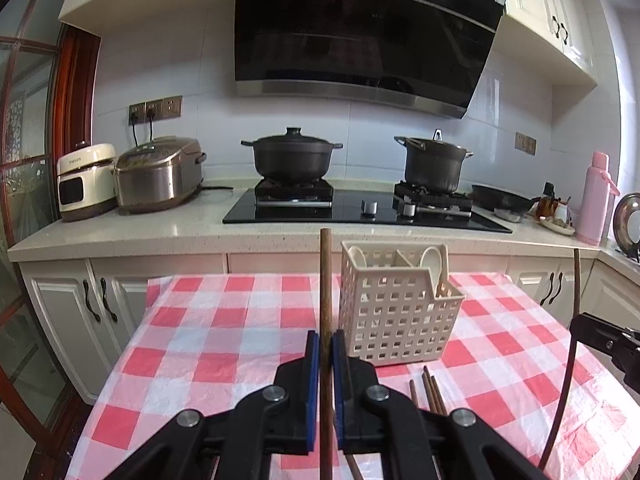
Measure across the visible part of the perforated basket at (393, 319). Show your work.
Actual size ≈ 15.9 cm
Opposite edges: (400, 363), (403, 242)
Apparent size = √((403 - 400)² + (363 - 242)²) = 121 px
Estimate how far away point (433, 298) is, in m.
0.30
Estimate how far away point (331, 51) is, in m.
0.71
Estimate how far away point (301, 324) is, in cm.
42.9
